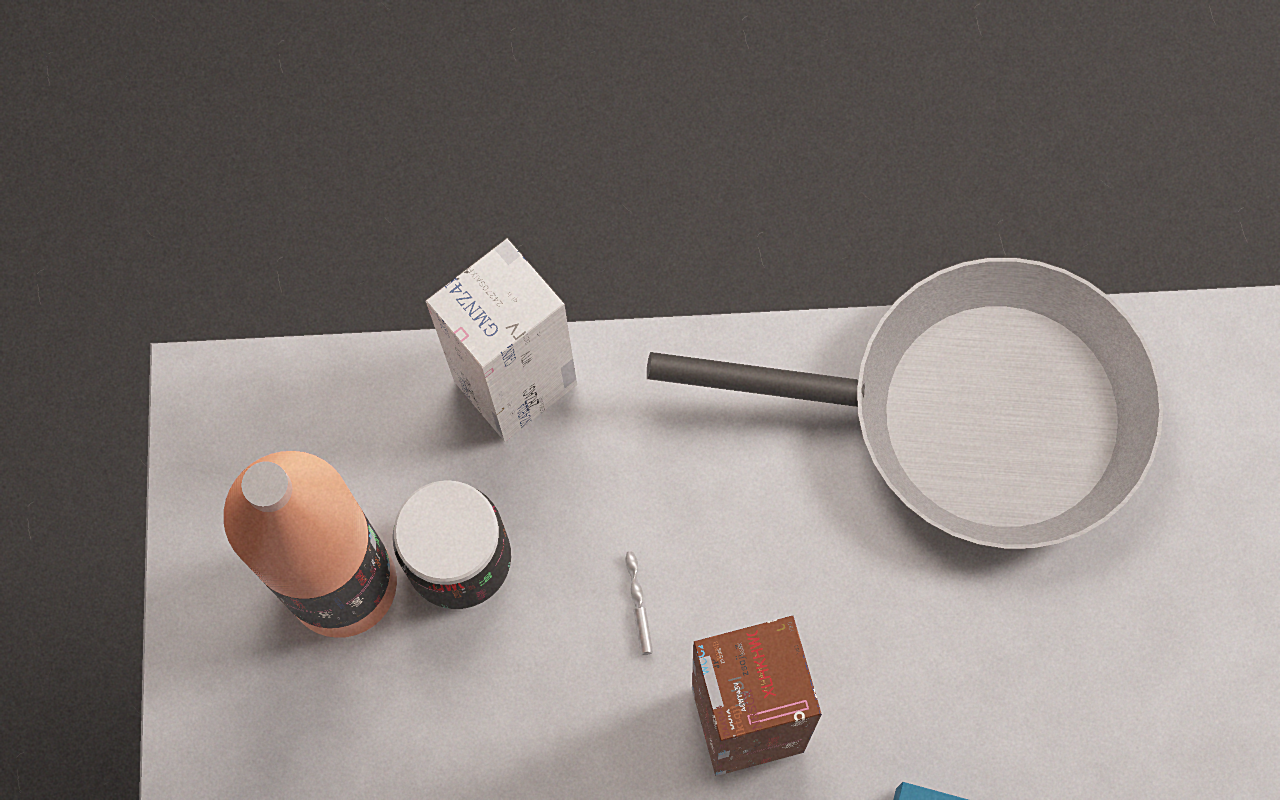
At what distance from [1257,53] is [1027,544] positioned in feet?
3.940

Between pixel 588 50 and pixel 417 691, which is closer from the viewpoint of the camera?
pixel 417 691

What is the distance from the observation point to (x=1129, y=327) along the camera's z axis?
1.608 m

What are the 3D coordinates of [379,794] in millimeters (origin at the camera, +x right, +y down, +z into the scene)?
(-201, 304, 1555)

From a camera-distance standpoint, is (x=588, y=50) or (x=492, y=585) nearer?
(x=492, y=585)

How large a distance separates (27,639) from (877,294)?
3.534 feet

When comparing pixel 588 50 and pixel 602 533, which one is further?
pixel 588 50

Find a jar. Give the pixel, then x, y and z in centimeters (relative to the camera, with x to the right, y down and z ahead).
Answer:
[452, 544], at (-14.0, 10.8, 151.2)

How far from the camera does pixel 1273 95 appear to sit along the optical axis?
2.501 m

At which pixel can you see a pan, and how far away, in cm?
[990, 401], 163.3 cm

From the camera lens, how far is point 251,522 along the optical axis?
1338 millimetres

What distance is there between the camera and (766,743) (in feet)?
4.711

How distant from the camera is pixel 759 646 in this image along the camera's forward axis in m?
1.374

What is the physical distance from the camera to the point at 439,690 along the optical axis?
1577 mm

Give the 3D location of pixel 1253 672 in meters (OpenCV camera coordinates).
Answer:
(0.477, 0.212, 1.569)

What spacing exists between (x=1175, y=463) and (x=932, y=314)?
0.746 feet

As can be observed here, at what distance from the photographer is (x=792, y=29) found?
8.333ft

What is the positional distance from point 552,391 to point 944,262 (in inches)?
37.53

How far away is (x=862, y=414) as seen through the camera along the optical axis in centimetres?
159.0
